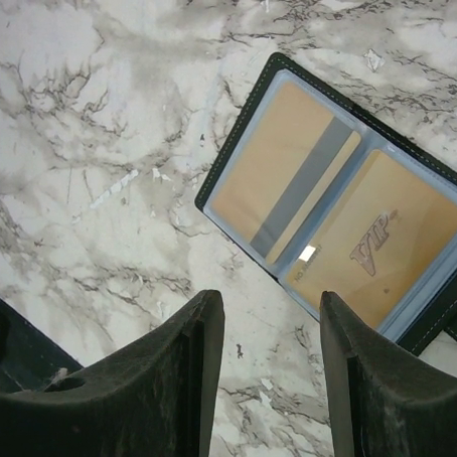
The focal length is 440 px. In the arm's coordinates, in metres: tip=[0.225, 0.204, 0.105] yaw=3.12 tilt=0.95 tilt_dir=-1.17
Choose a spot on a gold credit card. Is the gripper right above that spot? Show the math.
Gold credit card: pixel (394, 221)
Spot straight below the gripper: (356, 276)
Gap right in the image ≈ 0.019 m
Gap up in the image ≈ 0.026 m
Image right, in the arm's axes = (cos(yaw), sin(yaw)) = (cos(3.12), sin(3.12)) = (-1.000, 0.022)
Image up, in the arm's axes = (-sin(yaw), cos(yaw)) = (-0.022, -1.000)
Move = gap right × image right + gap up × image up = 0.019 × (-1.000, 0.022) + 0.026 × (-0.022, -1.000) = (-0.020, -0.026) m
New position = tip + move = (0.225, 0.204) + (-0.020, -0.026) = (0.205, 0.178) m
Distance to move = √((-0.020)² + (-0.026)²) = 0.033 m
Lined up (within 0.02 m)? 0.033 ≥ 0.02, so no
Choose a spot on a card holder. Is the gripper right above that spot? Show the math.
Card holder: pixel (305, 140)
Spot straight below the gripper: (356, 276)
Gap right in the image ≈ -0.027 m
Gap up in the image ≈ 0.069 m
Image right, in the arm's axes = (cos(yaw), sin(yaw)) = (cos(3.12), sin(3.12)) = (-1.000, 0.022)
Image up, in the arm's axes = (-sin(yaw), cos(yaw)) = (-0.022, -1.000)
Move = gap right × image right + gap up × image up = -0.027 × (-1.000, 0.022) + 0.069 × (-0.022, -1.000) = (0.025, -0.070) m
New position = tip + move = (0.225, 0.204) + (0.025, -0.070) = (0.250, 0.134) m
Distance to move = √(0.025² + (-0.070)²) = 0.074 m
Lined up (within 0.02 m)? 0.074 ≥ 0.02, so no
